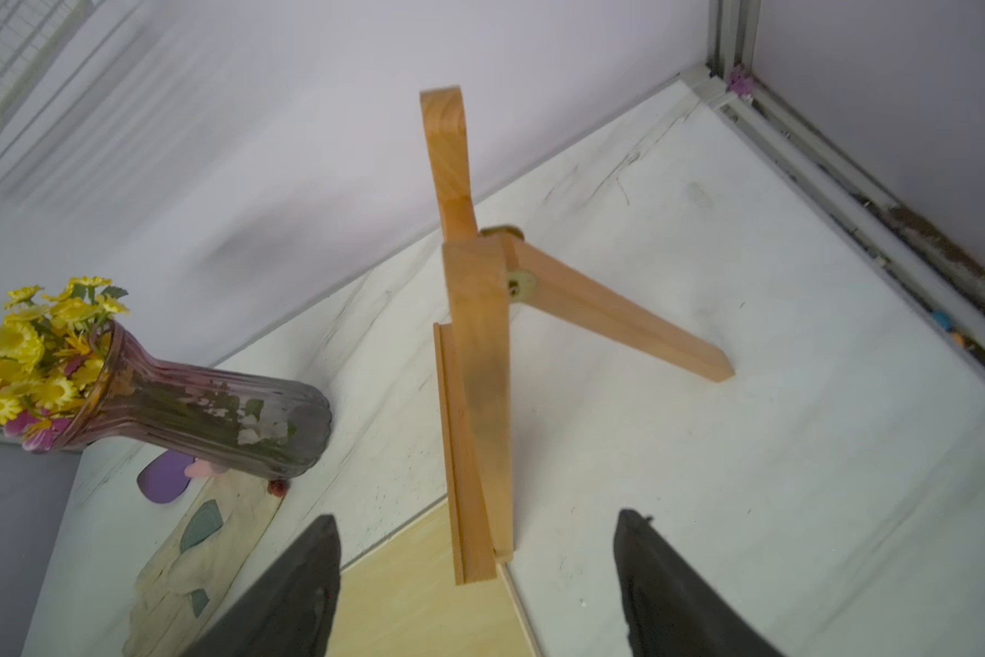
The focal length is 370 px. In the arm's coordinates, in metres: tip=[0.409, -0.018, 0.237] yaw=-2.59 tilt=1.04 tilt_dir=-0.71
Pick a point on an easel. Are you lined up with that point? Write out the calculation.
Easel: at (498, 271)
Spot straight below the gripper: (612, 540)
Error right in the picture ≈ 0.021 m (measured in the arm's xy plane; from this camera angle, the point appears left of the landing spot)
Error up in the picture ≈ 0.049 m
Picture right, in the arm's axes = (cos(yaw), sin(yaw)) = (cos(-2.59), sin(-2.59)) = (-0.852, -0.524)
Picture up, in the arm's axes = (-sin(yaw), cos(yaw)) = (0.524, -0.852)
Move = error right * picture right + error up * picture up = 0.021 * (-0.852, -0.524) + 0.049 * (0.524, -0.852) = (0.008, -0.053) m
Goal = tip + move = (0.409, -0.018) + (0.008, -0.053) = (0.417, -0.071) m
Distance to move = sqrt(0.008^2 + (-0.053)^2) = 0.054 m
Lined up (within 0.02 m)? 0.054 >= 0.02, so no
